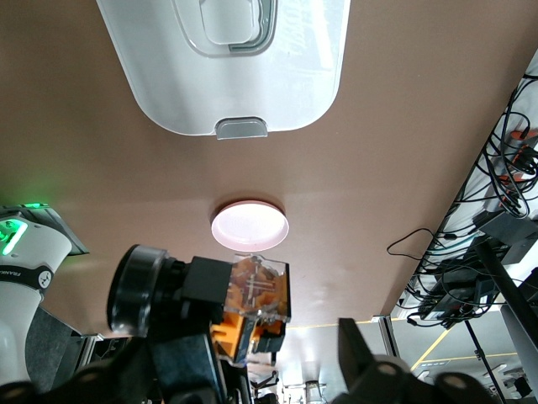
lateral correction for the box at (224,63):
left
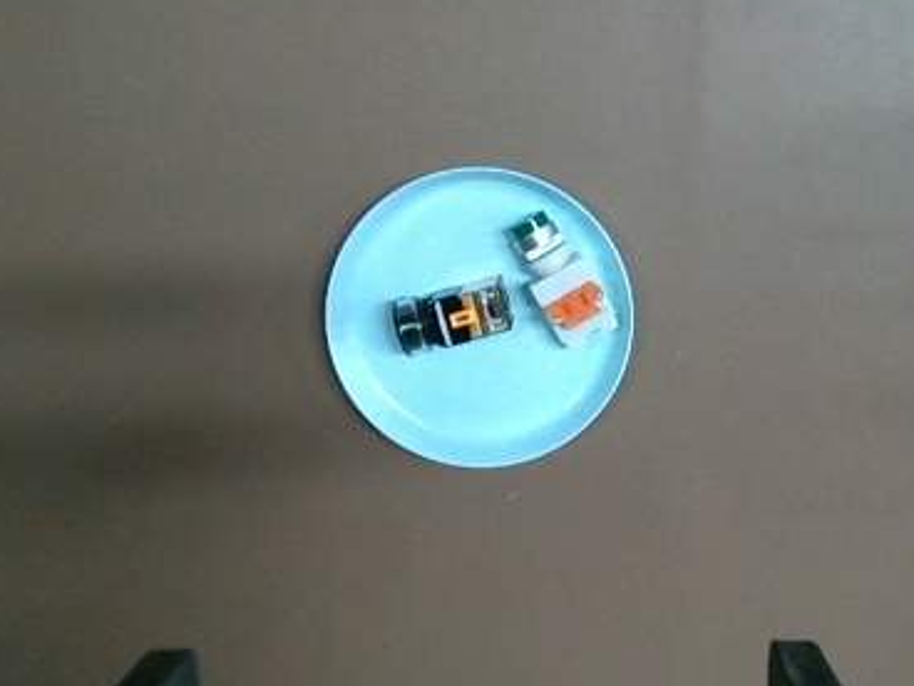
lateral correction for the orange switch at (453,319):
left
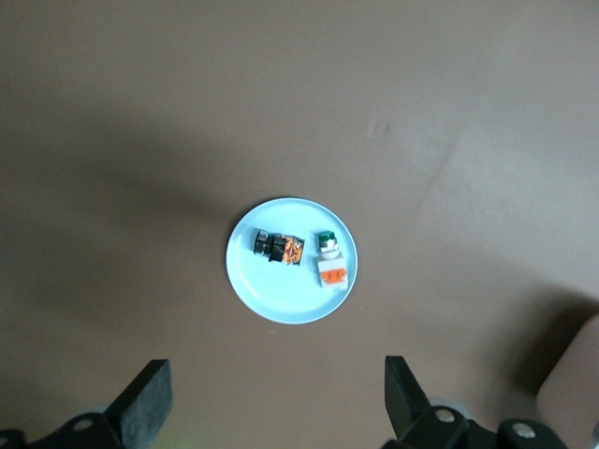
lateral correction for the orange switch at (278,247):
left
